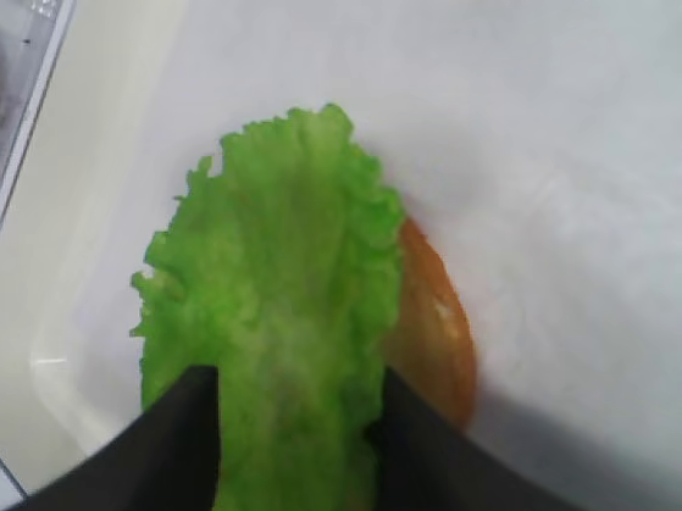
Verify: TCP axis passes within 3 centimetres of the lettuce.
yep
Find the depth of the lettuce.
13.1 centimetres
